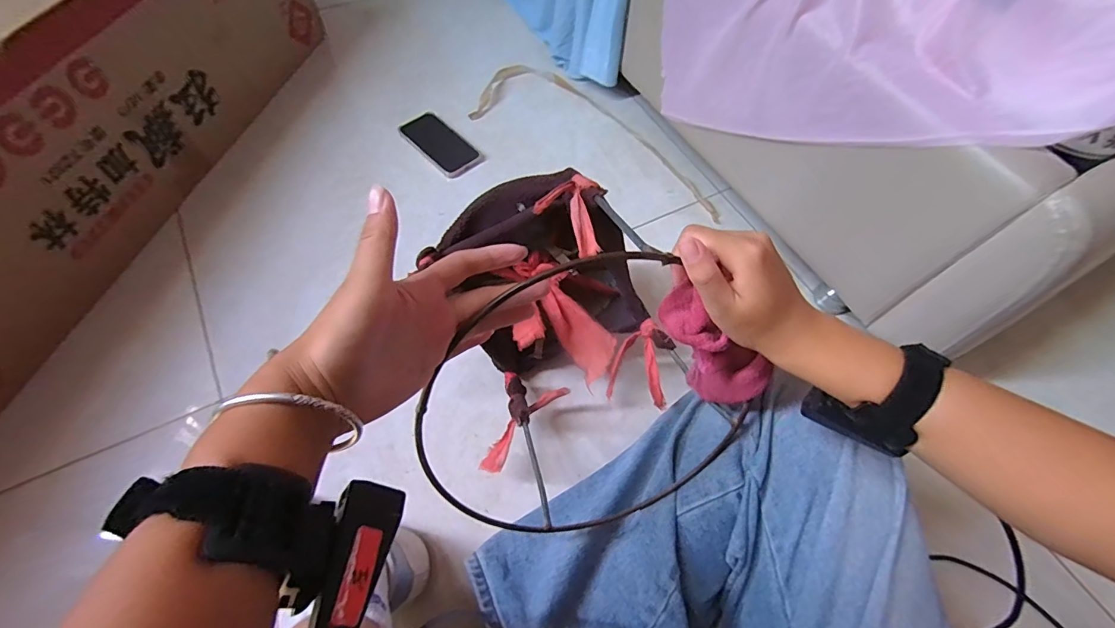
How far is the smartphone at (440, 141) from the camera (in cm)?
81.5
